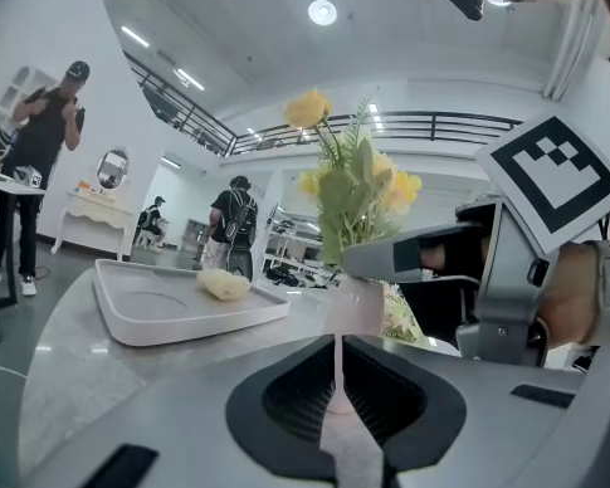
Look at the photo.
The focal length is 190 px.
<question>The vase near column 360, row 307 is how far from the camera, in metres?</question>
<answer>0.139 metres</answer>
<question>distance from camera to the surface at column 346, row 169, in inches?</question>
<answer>6.3 inches</answer>
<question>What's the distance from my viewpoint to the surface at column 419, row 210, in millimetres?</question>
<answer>3409 millimetres</answer>
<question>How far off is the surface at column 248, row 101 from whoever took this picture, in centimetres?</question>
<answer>451.8 centimetres</answer>
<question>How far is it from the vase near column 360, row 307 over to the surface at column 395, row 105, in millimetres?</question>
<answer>4142 millimetres</answer>
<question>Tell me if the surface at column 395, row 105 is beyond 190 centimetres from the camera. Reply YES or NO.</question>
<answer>YES</answer>
